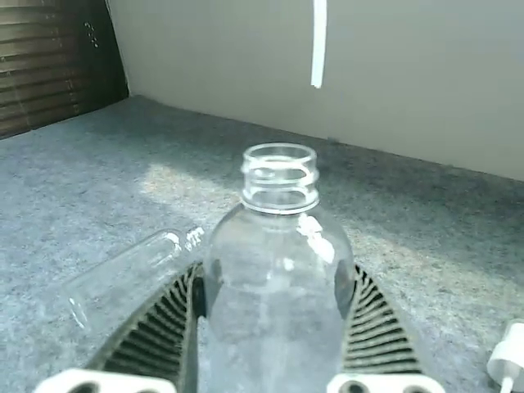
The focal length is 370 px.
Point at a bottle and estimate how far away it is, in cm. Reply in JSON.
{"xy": [279, 282], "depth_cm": 9.6}
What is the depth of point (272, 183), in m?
0.088
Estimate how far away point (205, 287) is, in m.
0.113
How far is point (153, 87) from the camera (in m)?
0.689
